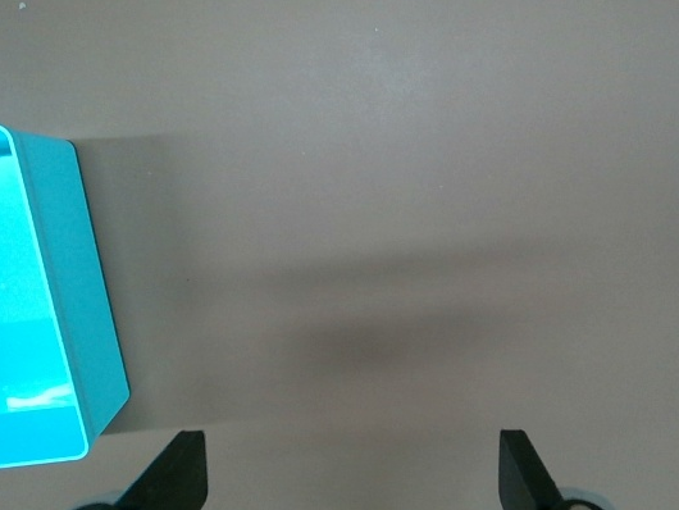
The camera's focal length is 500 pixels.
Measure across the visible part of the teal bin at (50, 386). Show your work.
Real size ≈ 32.0 cm
Opposite edges: (50, 139), (50, 461)
Apparent size = 461 - 139 = 322 px
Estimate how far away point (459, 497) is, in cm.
60.8
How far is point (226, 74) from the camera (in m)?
0.510
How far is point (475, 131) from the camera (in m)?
0.521
